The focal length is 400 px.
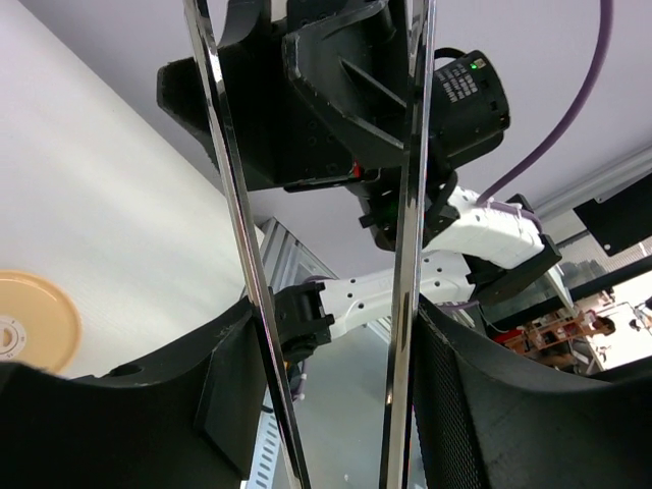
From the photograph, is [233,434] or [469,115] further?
[469,115]

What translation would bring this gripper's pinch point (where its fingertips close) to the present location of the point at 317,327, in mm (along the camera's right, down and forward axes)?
(-18, 81, 337)

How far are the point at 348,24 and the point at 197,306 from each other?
48.0 centimetres

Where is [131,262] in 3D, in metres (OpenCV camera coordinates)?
(-0.252, 0.022, 0.500)

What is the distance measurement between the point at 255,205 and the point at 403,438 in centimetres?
72.4

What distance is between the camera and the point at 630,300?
403.3 cm

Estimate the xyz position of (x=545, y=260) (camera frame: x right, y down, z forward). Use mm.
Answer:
(246, 17, 454)

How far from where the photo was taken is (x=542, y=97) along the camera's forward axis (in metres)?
0.642

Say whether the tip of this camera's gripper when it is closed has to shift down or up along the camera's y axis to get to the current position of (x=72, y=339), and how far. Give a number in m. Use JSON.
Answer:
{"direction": "down", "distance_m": 0.074}

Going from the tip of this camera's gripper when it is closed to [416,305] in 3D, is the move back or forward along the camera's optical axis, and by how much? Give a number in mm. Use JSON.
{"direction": "back", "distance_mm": 31}

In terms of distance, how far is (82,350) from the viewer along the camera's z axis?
15.74 inches

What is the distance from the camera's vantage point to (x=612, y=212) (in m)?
0.805

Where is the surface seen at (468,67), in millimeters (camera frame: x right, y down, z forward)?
(85, -110, 244)

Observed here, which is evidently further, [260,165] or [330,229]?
[330,229]

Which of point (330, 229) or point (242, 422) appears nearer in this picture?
point (242, 422)

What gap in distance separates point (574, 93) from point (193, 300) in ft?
2.200

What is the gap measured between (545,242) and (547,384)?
0.448m

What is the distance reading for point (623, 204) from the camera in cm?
79.8

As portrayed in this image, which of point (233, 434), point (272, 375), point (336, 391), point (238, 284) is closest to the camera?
point (233, 434)

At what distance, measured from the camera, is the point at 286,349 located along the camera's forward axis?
498 millimetres

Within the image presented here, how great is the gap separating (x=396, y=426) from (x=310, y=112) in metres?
0.138

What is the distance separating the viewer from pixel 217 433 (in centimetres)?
8.4

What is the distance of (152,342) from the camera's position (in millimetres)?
467

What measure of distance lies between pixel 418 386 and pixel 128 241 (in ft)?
1.610

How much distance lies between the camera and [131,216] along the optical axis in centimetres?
53.6

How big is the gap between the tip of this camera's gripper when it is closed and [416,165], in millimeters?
61

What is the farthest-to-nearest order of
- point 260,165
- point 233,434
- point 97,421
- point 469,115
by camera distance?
point 469,115
point 260,165
point 233,434
point 97,421
